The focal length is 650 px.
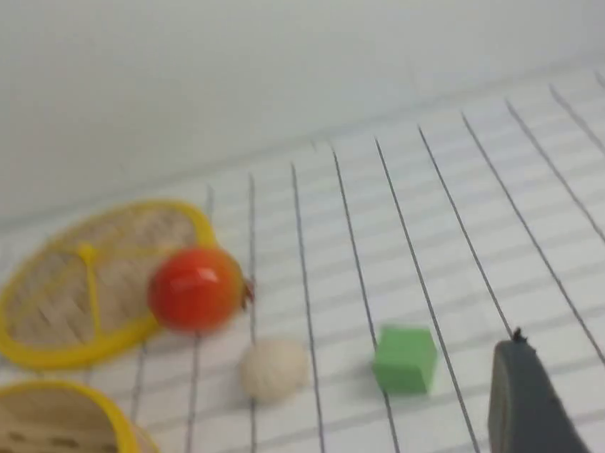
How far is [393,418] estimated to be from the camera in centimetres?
42.3

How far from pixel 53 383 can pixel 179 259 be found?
12.3 centimetres

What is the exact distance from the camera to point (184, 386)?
504mm

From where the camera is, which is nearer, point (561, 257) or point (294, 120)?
point (561, 257)

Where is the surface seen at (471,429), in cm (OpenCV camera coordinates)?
(10.5, 12.7, 39.9)

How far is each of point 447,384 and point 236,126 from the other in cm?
38.8

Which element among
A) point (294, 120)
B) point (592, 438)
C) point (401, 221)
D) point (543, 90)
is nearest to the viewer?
point (592, 438)

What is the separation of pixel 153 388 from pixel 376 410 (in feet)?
0.60

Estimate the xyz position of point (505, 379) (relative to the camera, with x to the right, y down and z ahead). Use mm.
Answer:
(30, 23, 96)

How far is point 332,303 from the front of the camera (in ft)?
1.71

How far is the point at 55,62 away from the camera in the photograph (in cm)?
65.2

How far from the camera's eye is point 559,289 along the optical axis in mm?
458

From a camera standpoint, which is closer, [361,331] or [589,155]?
[361,331]

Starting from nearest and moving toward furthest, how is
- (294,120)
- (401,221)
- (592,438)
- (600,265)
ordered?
(592,438), (600,265), (401,221), (294,120)

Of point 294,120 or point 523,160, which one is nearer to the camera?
point 523,160

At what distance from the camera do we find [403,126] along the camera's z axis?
684mm

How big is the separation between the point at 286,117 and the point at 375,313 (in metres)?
0.28

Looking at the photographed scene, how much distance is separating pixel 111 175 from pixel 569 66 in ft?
1.67

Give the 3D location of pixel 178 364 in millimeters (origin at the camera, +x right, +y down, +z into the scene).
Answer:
(-99, 111, 524)

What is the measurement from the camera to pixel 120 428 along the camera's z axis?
40.6cm

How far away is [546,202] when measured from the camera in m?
0.53

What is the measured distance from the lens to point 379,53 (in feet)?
2.16

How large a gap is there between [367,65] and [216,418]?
0.38 metres
